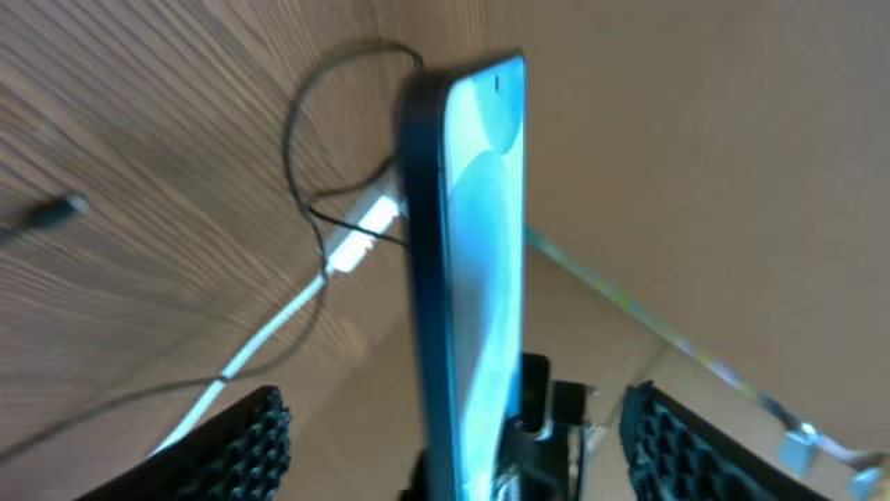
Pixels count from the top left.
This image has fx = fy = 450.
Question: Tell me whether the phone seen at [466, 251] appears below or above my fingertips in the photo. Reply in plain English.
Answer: The phone seen at [466, 251] appears above the fingertips in the photo.

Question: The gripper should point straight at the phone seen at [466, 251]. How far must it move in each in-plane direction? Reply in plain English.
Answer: Shift it 0.2 inches right and 1.4 inches up.

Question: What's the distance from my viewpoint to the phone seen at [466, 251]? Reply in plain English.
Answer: 3.3 inches from the camera.

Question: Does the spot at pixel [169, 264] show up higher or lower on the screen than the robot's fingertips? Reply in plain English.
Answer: In the photo, the spot at pixel [169, 264] appears higher than the robot's fingertips.

